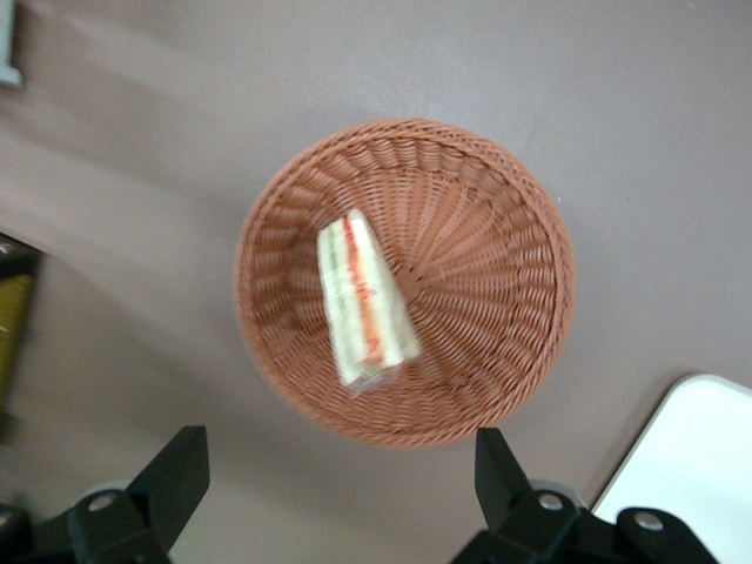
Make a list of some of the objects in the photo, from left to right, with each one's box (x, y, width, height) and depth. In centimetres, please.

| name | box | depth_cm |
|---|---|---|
| black and yellow box | [0, 234, 41, 175] | 43.4 |
| brown wicker basket | [236, 119, 339, 327] | 41.8 |
| wrapped sandwich | [317, 210, 104, 184] | 33.9 |
| white tray | [593, 375, 159, 189] | 47.0 |

